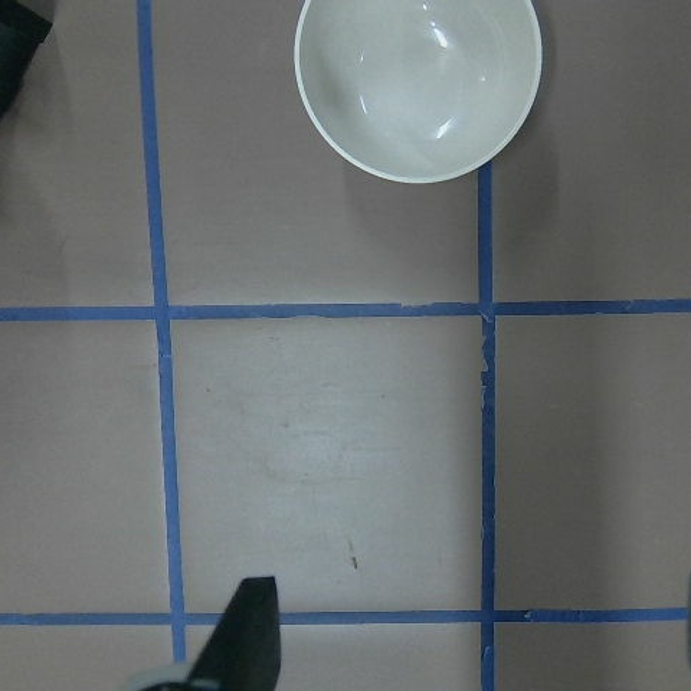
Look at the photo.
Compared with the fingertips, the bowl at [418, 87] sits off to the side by 0.8 in left.
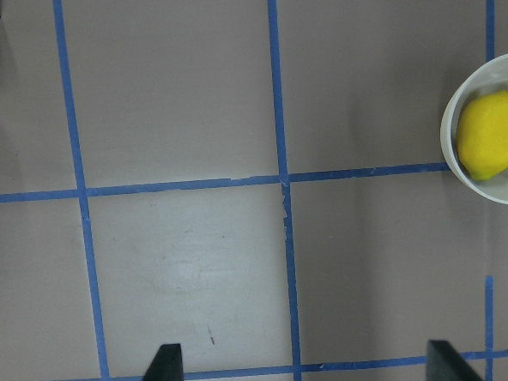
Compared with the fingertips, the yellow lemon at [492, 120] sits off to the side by 8.3 in right.
